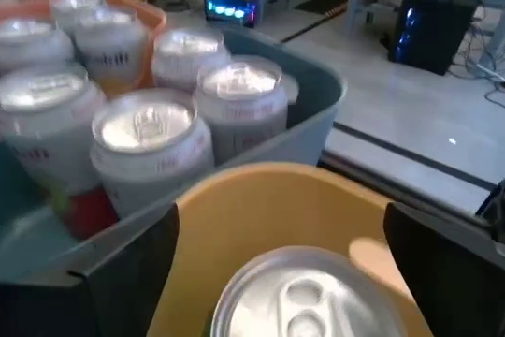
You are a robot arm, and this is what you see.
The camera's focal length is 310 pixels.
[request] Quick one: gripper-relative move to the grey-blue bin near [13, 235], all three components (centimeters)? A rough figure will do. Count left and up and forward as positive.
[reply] +21, -8, +11
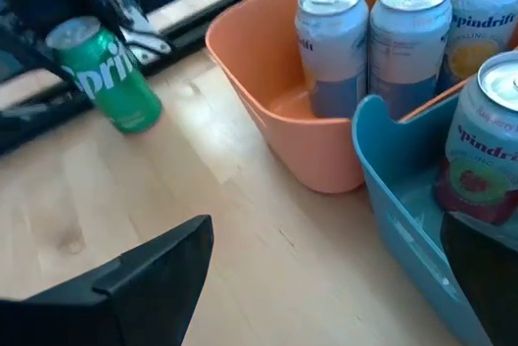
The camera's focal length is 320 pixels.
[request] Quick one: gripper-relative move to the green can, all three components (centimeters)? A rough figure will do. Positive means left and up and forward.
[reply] +22, +6, +24
